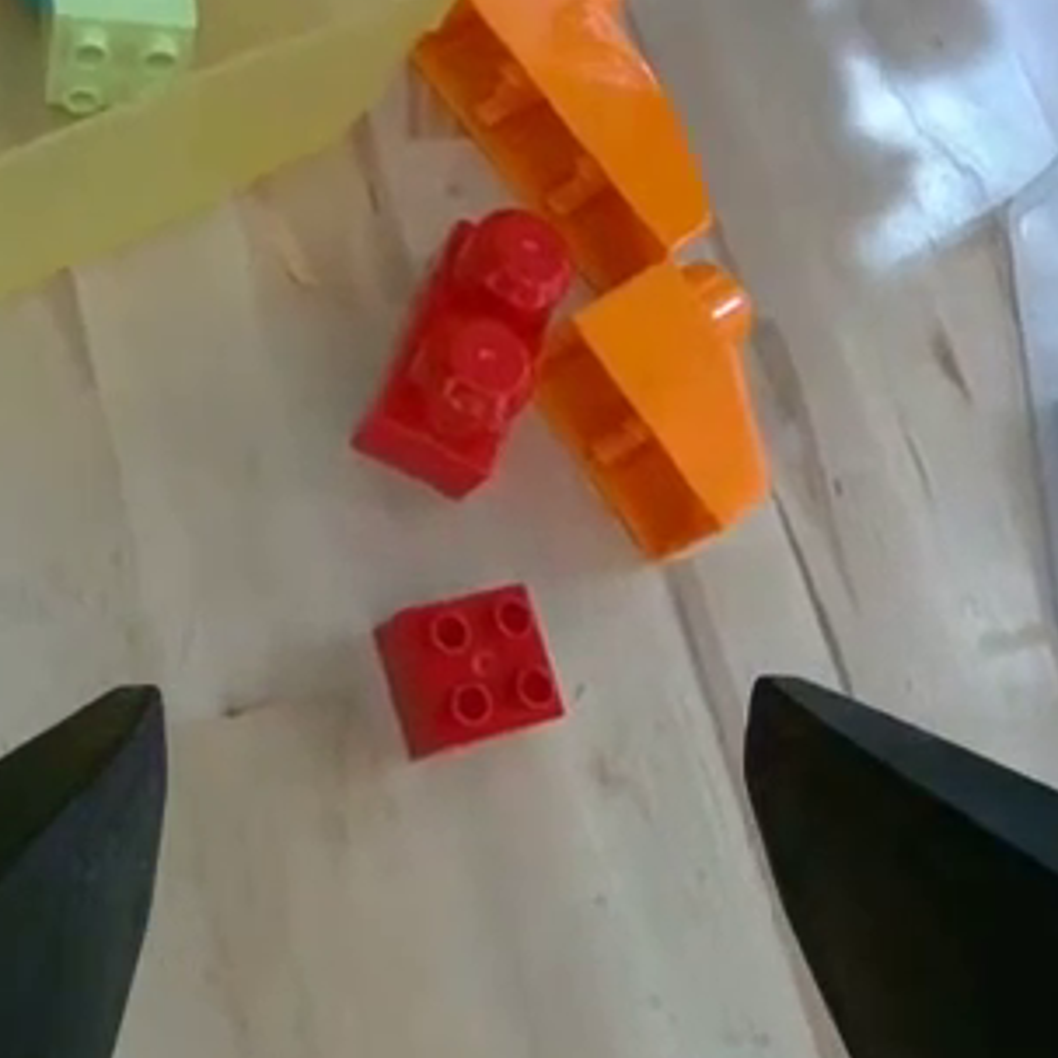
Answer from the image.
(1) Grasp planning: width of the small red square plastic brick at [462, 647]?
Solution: 1.4 inches.
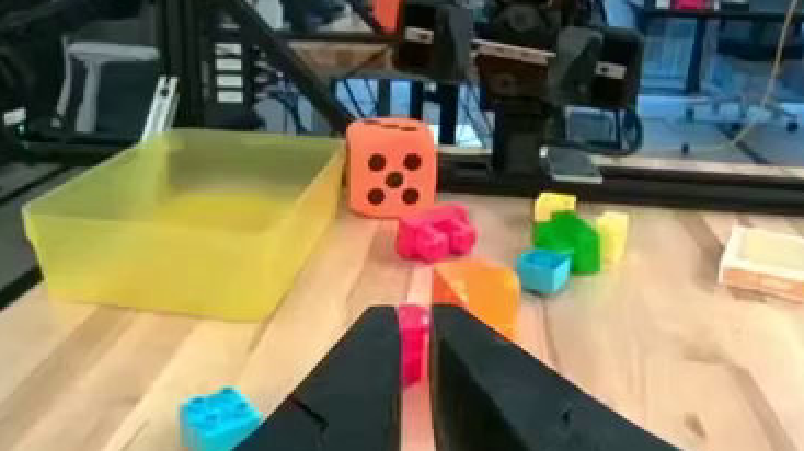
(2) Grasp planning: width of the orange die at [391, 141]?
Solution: 3.2 inches.
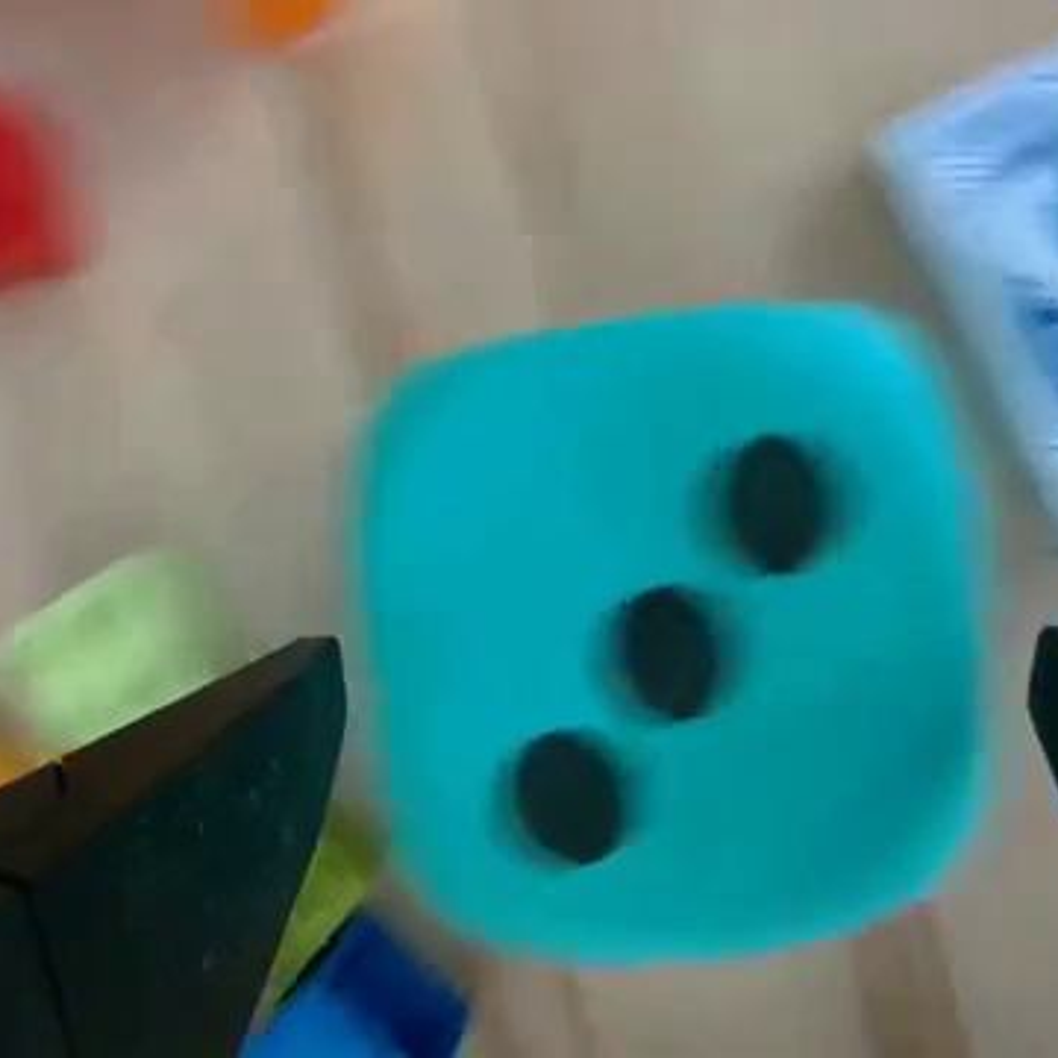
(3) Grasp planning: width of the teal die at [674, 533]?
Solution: 2.9 inches.
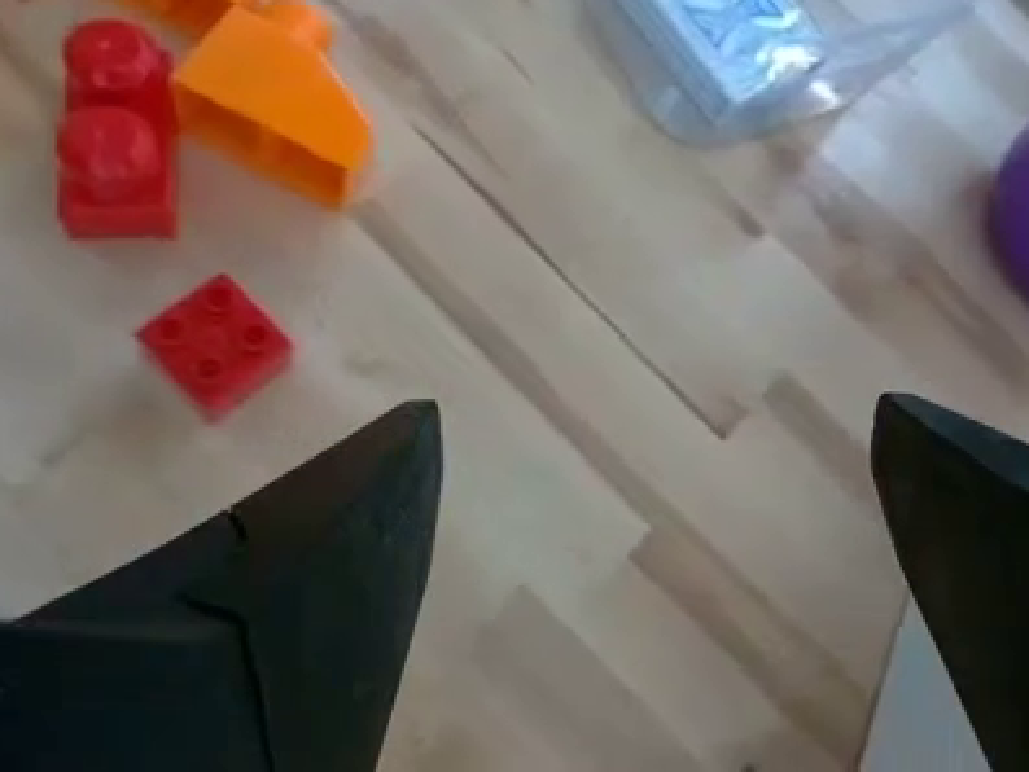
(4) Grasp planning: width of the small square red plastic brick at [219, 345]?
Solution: 1.2 inches.
